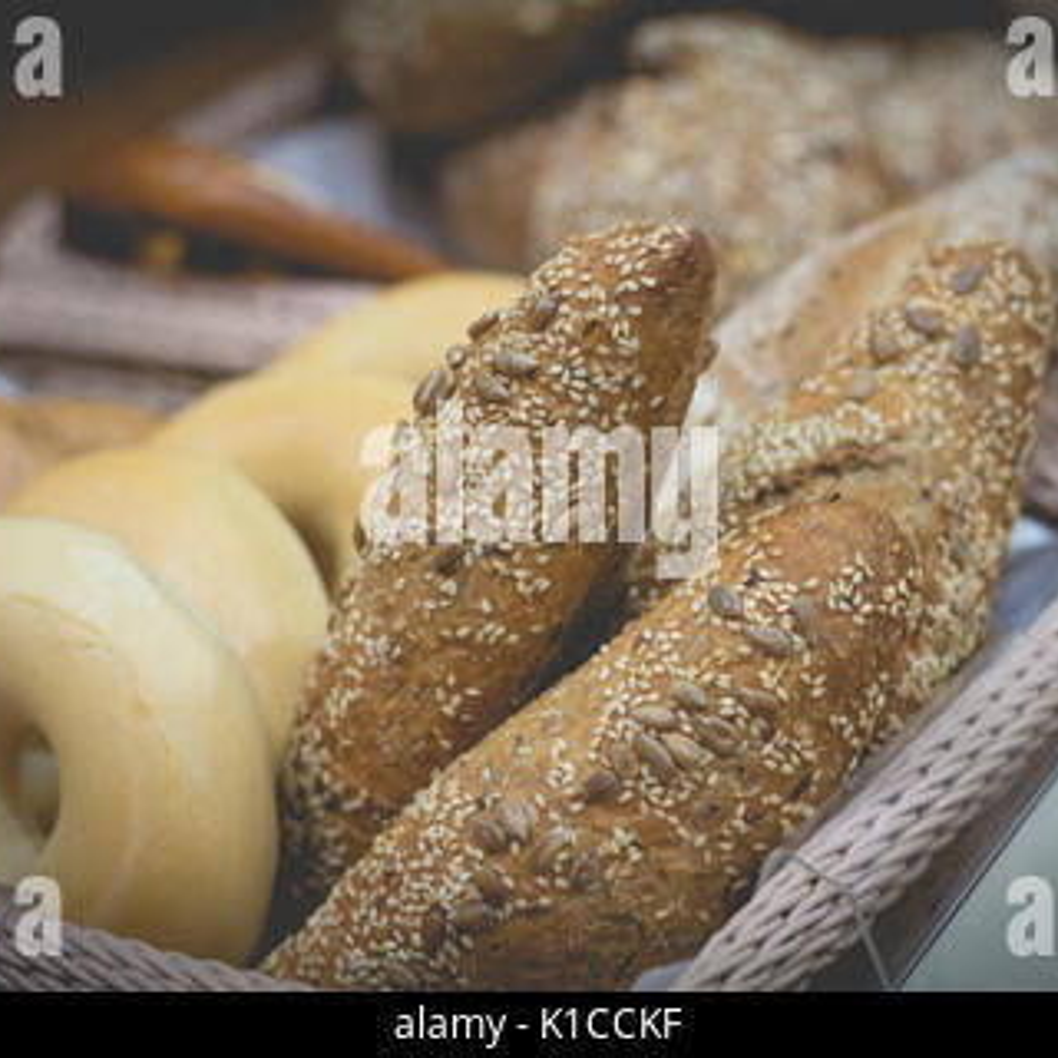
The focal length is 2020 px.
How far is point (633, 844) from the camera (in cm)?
36.5
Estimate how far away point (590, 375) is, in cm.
38.2
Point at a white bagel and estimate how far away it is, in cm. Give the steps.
Position in the image: (203, 557)
Endpoints: (81, 457), (315, 652)
Apparent size = sqrt((315 - 81)**2 + (652 - 457)**2) = 305 px
Actual size ~ 6.5 cm
Distance = focal length * actual size / apparent size = 2020 * 6.5 / 305 = 43.0 cm
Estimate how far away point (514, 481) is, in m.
0.384
